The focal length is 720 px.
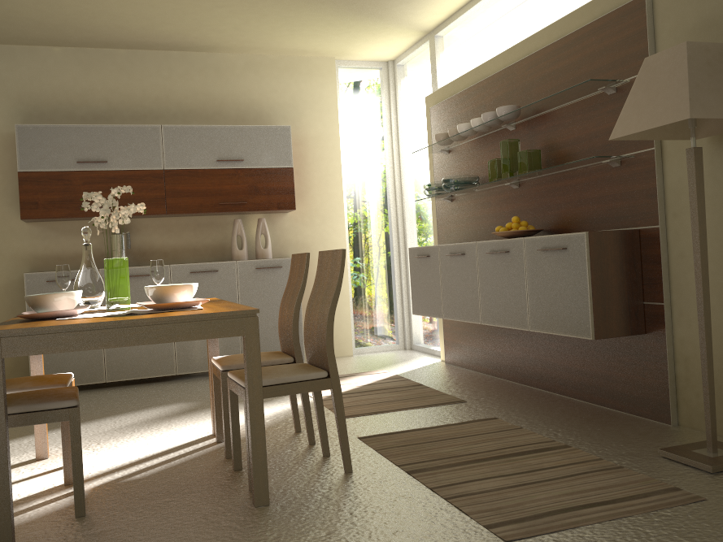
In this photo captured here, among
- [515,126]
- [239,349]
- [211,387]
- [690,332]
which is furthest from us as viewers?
[239,349]

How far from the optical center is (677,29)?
11.7 ft

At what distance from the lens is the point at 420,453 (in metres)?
3.51

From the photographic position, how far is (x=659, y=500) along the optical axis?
267 centimetres

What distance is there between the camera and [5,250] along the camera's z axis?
623cm

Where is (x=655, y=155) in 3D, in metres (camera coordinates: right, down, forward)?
(1.53, -0.60, 3.71)

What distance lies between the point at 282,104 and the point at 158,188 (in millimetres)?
1513

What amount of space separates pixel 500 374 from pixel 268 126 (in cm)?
307

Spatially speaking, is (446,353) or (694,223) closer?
(694,223)

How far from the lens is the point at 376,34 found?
652 centimetres

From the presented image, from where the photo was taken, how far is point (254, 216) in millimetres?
6909

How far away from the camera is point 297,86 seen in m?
7.05

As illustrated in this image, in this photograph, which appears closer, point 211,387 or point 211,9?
point 211,387

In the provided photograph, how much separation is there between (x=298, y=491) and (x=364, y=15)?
167 inches

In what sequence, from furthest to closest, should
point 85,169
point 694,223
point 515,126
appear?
point 85,169, point 515,126, point 694,223

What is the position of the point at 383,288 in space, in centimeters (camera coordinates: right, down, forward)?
(23, 18, 745)

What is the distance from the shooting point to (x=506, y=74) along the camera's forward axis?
5.06 m

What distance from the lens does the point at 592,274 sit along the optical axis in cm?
377

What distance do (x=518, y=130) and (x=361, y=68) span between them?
288 cm

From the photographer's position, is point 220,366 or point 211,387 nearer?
point 220,366

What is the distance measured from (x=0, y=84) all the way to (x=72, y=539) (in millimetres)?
4837

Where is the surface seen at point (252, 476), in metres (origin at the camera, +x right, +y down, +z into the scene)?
(-0.44, 0.82, 2.92)

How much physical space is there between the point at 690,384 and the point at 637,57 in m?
1.73
